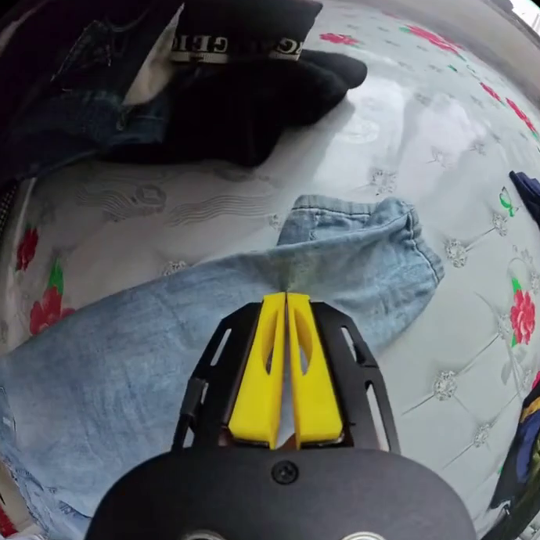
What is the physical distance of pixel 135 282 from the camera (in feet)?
0.692

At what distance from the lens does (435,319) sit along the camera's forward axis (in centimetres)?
18.0

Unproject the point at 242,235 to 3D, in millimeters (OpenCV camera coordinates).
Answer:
(-27, -33, 213)

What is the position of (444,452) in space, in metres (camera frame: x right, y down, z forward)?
(0.201, 0.199, 0.141)

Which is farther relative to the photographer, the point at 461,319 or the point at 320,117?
the point at 320,117

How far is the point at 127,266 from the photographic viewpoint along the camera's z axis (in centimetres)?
21.6

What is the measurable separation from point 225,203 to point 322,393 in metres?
0.204

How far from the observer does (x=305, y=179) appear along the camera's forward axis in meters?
0.223

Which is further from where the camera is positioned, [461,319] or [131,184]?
[131,184]

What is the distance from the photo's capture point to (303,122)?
0.760ft

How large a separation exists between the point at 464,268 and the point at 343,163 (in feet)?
0.593

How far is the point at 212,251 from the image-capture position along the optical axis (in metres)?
0.211

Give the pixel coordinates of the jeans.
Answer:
(157, 341)

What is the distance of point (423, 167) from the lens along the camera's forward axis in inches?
8.71

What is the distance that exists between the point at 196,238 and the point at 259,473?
0.209 m

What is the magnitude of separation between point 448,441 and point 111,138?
0.499m

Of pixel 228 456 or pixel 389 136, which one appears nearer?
pixel 228 456

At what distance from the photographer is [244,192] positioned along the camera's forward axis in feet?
0.735
